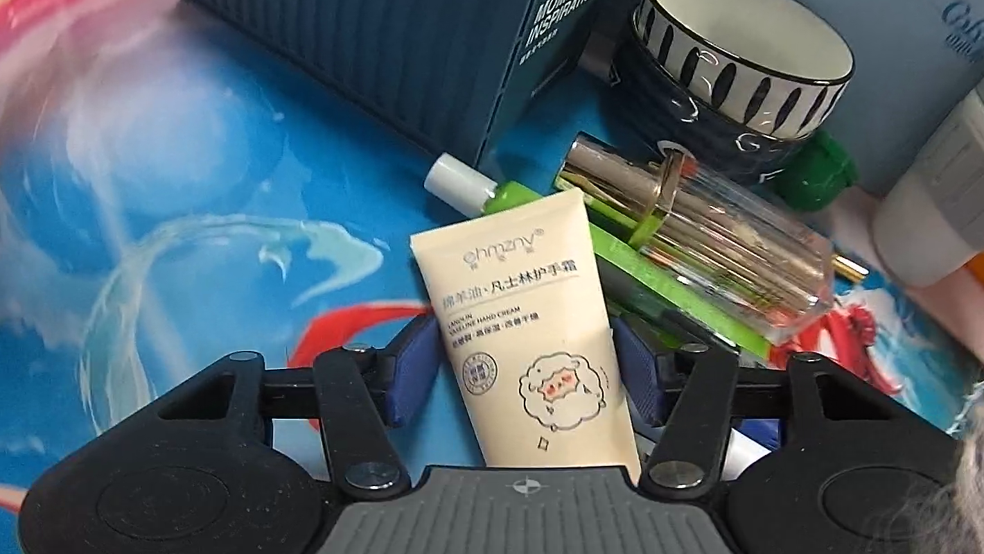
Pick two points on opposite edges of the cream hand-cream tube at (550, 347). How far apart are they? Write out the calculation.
Actual span: about 4.3 cm
Opposite edges: (454, 371), (612, 333)
Span in pixels = sqrt((612 - 454)^2 + (371 - 333)^2) = 163 px
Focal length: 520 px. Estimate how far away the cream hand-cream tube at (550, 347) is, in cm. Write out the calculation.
Depth = focal length * actual span / span in pixels = 520 * 4.3 / 163 = 13.7 cm
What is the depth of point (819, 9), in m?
0.246
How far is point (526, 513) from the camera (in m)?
0.050
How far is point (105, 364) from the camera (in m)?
0.126
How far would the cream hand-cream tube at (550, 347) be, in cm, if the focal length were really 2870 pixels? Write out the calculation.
Depth = focal length * actual span / span in pixels = 2870 * 4.3 / 163 = 75.7 cm
